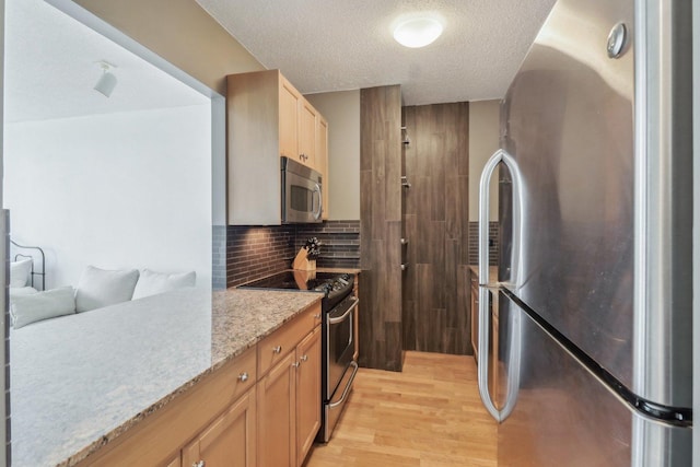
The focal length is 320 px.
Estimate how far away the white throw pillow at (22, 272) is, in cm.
337.7
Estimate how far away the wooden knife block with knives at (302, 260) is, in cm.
305.9
